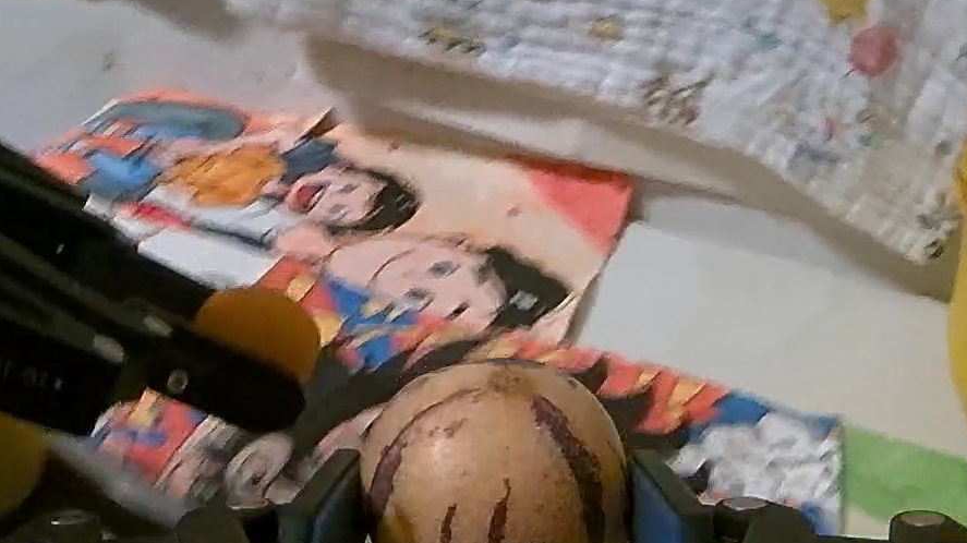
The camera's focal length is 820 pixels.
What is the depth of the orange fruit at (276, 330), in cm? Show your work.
Real span ~ 3.3 cm
Edges: (210, 297), (319, 353)
Span in pixels = sqrt((319 - 210)**2 + (353 - 297)**2) = 123 px
Distance from the camera = focal length * real span / span in pixels = 820 * 3.3 / 123 = 22.0 cm
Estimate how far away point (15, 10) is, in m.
0.59
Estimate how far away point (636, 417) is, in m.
0.32
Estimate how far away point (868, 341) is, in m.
0.38
